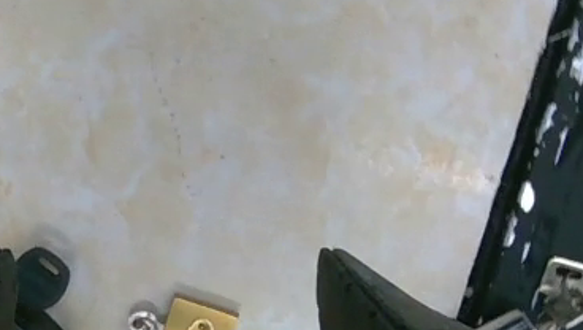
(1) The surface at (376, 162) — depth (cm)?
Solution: Somewhere near 31.3 cm.
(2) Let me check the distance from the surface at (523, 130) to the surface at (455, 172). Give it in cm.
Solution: That's roughly 3.2 cm.
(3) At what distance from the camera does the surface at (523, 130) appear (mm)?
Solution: It's about 312 mm away.
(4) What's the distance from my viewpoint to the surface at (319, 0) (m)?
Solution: About 0.306 m from the camera.
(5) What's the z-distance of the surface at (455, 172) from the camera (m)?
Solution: I'd say 0.313 m.
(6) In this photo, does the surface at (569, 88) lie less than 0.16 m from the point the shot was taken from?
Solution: no
